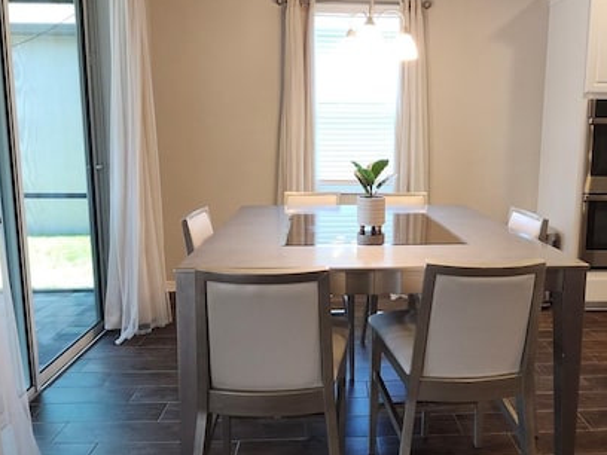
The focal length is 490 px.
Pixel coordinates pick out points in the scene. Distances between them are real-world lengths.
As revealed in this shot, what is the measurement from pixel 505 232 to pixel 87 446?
6.73 ft

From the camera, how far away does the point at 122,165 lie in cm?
315

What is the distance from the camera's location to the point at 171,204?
4085mm

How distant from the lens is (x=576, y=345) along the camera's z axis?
163cm

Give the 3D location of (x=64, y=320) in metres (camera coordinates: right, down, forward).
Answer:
(-1.46, 0.56, 3.19)

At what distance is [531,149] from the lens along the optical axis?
3892 mm

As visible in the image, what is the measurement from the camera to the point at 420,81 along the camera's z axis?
368 centimetres

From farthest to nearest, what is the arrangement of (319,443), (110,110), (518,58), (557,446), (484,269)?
(518,58) → (110,110) → (319,443) → (557,446) → (484,269)

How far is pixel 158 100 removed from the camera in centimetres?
391

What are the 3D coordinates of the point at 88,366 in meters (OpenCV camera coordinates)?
(-1.21, 0.78, 2.95)

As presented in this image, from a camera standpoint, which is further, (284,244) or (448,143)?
(448,143)

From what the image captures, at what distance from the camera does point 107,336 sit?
337 centimetres

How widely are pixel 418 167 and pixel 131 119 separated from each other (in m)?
2.12

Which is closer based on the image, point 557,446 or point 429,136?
point 557,446

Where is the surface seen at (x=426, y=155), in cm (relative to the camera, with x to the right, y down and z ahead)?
(99, -58, 379)

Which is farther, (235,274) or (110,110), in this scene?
(110,110)

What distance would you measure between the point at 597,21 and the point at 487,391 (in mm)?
2878

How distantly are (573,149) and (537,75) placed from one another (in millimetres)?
800

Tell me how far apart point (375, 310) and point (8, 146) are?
79.3 inches

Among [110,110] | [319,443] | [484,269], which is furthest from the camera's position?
[110,110]

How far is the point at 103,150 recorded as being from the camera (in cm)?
333

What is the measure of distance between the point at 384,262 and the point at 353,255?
0.49ft

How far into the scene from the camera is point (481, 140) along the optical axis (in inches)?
153
